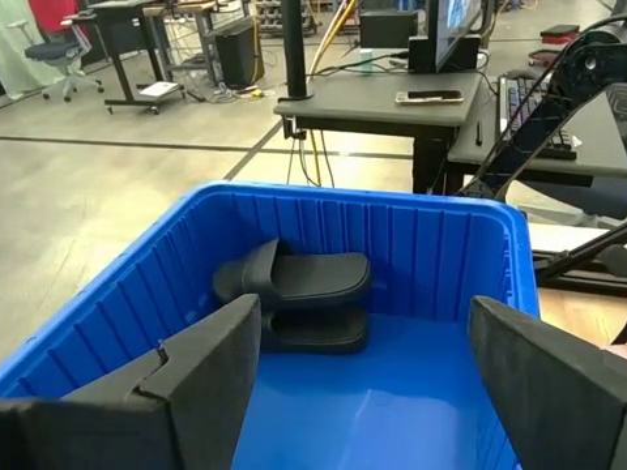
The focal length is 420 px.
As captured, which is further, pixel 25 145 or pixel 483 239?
pixel 25 145

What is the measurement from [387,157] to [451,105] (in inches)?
77.57

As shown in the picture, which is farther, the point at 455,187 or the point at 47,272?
the point at 47,272

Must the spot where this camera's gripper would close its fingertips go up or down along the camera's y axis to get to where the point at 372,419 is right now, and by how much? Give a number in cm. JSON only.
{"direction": "down", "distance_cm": 19.8}

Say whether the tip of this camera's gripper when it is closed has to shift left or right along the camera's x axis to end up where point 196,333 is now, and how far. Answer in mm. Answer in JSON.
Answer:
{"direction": "left", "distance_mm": 36}

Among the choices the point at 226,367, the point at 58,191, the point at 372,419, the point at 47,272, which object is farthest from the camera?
the point at 58,191

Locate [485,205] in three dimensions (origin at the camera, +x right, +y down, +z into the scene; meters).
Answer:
(0.200, -0.034, 0.484)

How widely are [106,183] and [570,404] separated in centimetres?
326.2

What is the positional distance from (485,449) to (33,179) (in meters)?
3.55

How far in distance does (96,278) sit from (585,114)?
108.6 cm

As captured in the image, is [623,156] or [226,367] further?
[623,156]

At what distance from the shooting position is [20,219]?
2.67m

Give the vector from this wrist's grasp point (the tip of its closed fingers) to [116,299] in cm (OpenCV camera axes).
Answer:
(-22.5, 4.9, 35.0)

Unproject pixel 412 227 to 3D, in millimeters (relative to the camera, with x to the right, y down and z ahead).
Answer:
(125, -9, 530)

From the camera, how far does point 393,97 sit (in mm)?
994

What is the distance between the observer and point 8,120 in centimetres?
426.9

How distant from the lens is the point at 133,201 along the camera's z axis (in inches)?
106.86

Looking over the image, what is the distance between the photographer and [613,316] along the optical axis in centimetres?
58.0

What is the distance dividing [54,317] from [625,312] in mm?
714

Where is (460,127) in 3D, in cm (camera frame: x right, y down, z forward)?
(31.2, -22.9, 88.8)

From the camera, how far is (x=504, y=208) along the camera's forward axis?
18.98 inches

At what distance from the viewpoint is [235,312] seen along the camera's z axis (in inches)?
3.64

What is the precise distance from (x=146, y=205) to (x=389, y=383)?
2447mm

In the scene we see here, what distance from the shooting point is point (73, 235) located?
2.47 m

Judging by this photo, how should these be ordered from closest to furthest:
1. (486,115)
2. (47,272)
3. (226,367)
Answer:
(226,367) < (486,115) < (47,272)

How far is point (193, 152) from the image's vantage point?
3.24m

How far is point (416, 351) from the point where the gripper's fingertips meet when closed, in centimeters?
48.8
